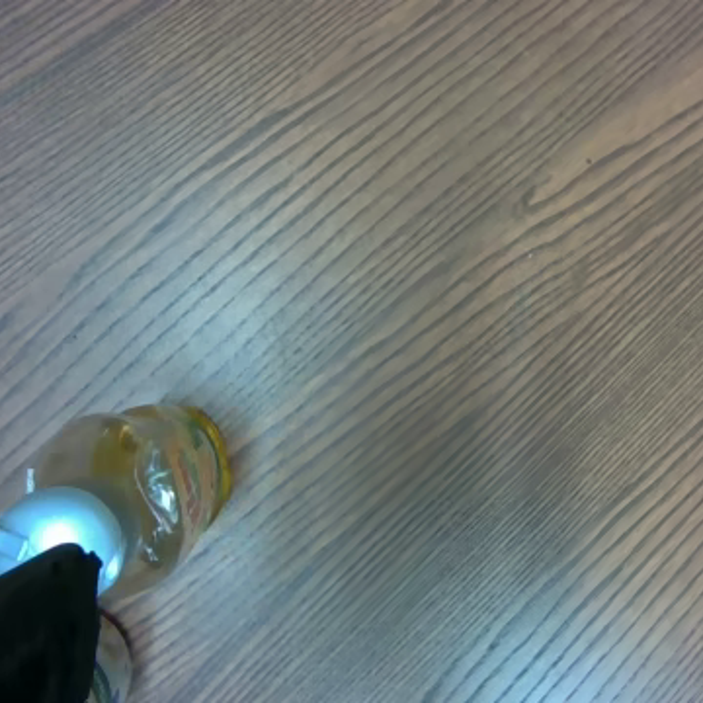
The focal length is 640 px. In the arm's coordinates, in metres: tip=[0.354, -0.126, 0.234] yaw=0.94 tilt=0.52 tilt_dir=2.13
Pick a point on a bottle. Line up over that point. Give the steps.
Bottle: pixel (127, 477)
Spot straight below the gripper: (337, 439)
Offset right in the picture ≈ -0.069 m
Offset up in the picture ≈ 0.001 m
Picture right, in the arm's axes = (cos(yaw), sin(yaw)) = (cos(0.94), sin(0.94)) = (0.590, 0.808)
Picture up, in the arm's axes = (-sin(yaw), cos(yaw)) = (-0.808, 0.590)
Move = offset right * picture right + offset up * picture up = -0.069 * (0.590, 0.808) + 0.001 * (-0.808, 0.590) = (-0.042, -0.055) m
New position = tip + move = (0.354, -0.126) + (-0.042, -0.055) = (0.312, -0.181) m
Length of the move = sqrt((-0.042)^2 + (-0.055)^2) = 0.069 m
Lined up before the move (within 0.02 m)? 0.069 >= 0.02, so no
